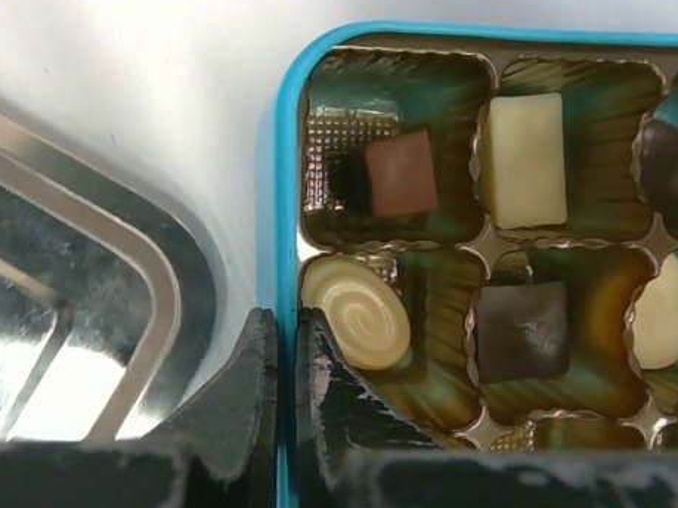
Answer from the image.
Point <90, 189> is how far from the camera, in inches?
Point <90, 189> sits about 7.6 in away.
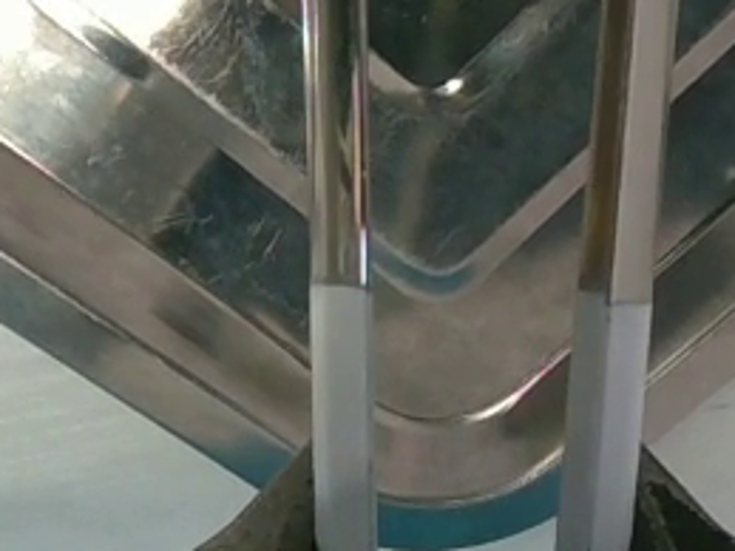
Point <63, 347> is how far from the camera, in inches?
Point <63, 347> sits about 7.9 in away.
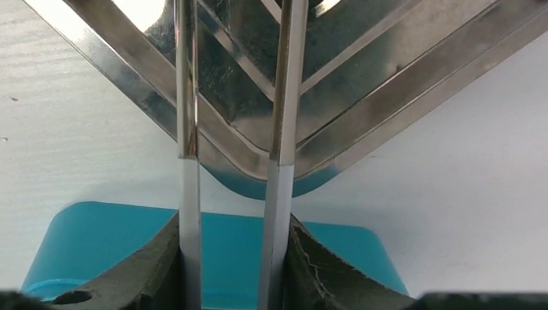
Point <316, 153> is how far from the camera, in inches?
Point <316, 153> sits about 8.0 in away.
